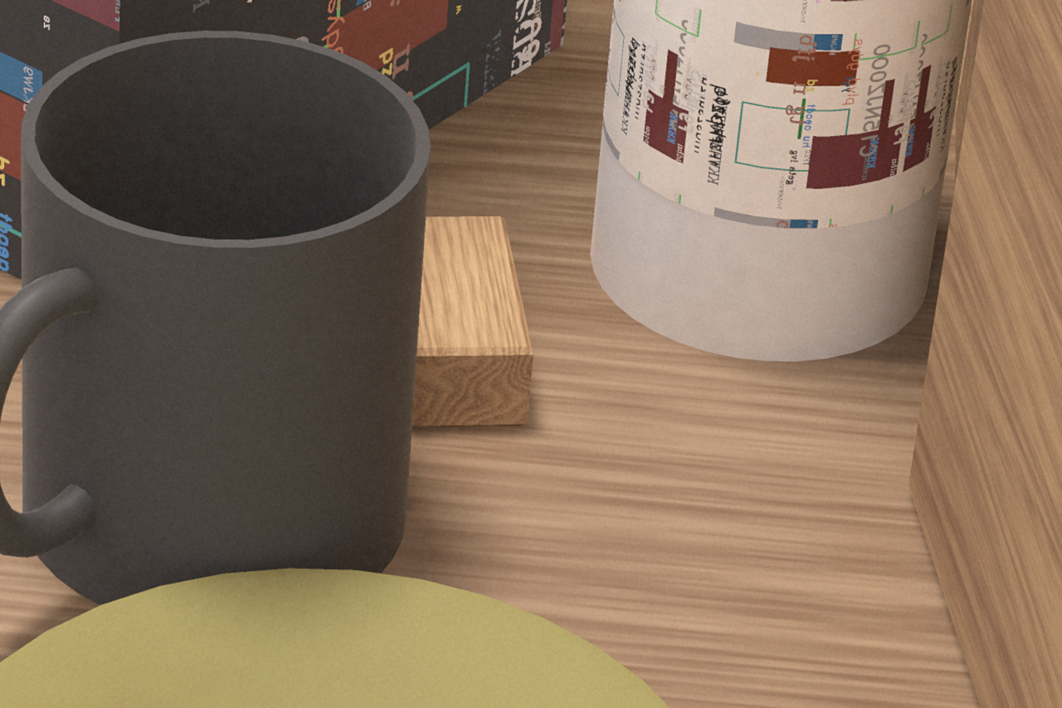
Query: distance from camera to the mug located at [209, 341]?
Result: 85cm
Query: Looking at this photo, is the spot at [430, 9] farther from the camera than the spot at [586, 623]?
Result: yes
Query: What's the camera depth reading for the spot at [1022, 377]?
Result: 85cm
